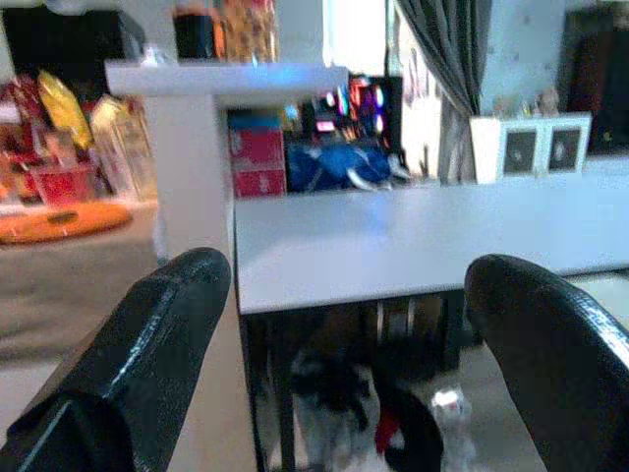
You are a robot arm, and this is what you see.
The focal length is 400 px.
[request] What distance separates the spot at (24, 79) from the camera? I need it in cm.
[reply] 86.5 cm.
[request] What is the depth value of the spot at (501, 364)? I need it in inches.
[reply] 3.5 in.
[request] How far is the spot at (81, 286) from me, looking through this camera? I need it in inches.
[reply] 22.5 in.
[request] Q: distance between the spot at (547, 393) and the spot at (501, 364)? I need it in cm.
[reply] 1.7 cm.
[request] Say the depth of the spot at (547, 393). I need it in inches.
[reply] 2.9 in.
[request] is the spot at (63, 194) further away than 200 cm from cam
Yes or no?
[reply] No.
